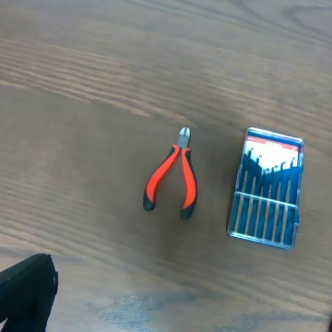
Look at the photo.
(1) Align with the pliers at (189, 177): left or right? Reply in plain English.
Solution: For the pliers at (189, 177), it's left.
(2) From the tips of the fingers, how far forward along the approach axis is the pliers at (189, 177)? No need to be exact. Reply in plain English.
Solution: Roughly 0.22 m.
